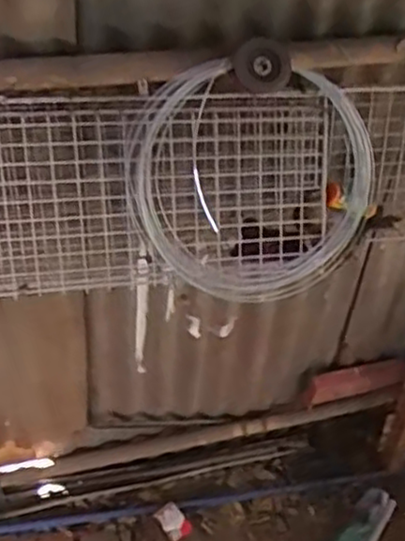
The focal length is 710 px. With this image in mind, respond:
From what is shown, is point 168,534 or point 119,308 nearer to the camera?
point 119,308

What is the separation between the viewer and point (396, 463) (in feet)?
6.641

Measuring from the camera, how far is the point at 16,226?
1.223 m

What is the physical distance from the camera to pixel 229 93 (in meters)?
1.168

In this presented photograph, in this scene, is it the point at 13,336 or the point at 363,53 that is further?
the point at 13,336

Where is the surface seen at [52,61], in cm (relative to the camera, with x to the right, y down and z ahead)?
(-23.1, -32.5, 113.0)

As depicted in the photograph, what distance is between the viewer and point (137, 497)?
1966 millimetres

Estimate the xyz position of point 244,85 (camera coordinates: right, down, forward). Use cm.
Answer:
(6.9, -30.3, 116.1)

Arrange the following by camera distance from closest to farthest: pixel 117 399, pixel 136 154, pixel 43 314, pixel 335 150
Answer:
1. pixel 136 154
2. pixel 335 150
3. pixel 43 314
4. pixel 117 399

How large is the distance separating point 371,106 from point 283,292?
38.2 cm

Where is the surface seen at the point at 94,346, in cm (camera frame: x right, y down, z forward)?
(-25.1, 17.8, 170.1)

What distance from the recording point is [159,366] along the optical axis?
5.870ft

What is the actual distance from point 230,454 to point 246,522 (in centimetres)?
18.6

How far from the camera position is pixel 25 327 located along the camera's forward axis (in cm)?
161.3

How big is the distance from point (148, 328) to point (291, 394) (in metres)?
0.485

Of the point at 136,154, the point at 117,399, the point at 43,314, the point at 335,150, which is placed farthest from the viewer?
the point at 117,399

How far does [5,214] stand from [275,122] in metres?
0.481

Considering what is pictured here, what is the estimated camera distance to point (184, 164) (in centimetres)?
119.1

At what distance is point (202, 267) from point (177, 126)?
25.3 cm

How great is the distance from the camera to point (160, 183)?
1.201m

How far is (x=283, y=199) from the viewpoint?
1.250 metres

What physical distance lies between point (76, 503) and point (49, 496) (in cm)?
7.2

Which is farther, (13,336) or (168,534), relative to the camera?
(168,534)
